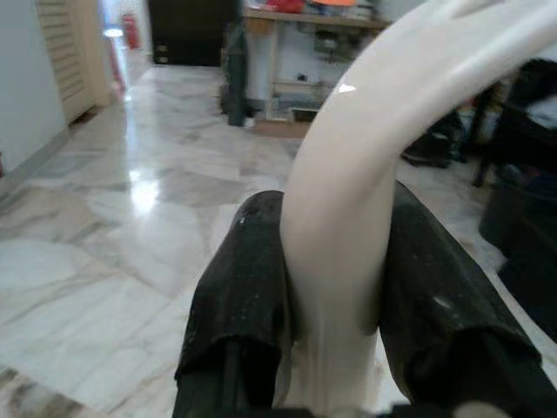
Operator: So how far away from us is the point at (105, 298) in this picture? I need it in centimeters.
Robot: 104.3 centimeters.
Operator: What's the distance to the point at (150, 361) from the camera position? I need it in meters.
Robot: 0.884 meters, roughly.
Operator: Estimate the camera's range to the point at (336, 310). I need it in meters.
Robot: Its depth is about 0.068 meters.
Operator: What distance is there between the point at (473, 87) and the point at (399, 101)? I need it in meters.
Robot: Just about 0.017 meters.
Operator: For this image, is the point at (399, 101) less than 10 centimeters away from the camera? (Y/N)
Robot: Y
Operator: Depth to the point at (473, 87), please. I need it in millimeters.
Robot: Estimated at 84 millimeters.
